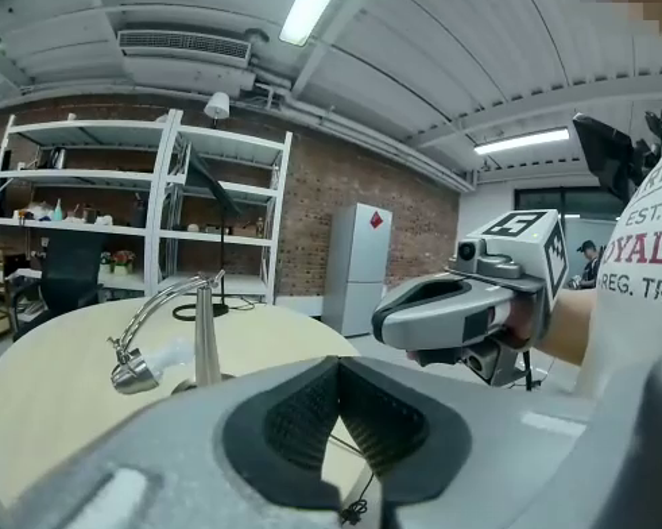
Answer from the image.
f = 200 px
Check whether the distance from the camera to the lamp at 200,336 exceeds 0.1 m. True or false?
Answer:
True
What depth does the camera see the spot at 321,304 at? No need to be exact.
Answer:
2.6 m from the camera.
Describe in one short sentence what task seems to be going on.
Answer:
Someone seems to be using hand-held grippers at a table with a silver lamp-like object on it, though the exact task isn't clear.
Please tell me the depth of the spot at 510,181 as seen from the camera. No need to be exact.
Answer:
Approximately 2.9 m.
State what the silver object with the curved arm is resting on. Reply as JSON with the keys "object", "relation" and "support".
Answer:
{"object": "silver object with a curved arm", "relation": "on", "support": "round light-coloured table"}
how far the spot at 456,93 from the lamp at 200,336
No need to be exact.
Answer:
2.8 m
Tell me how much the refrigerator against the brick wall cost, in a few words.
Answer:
Can't tell from the photo.
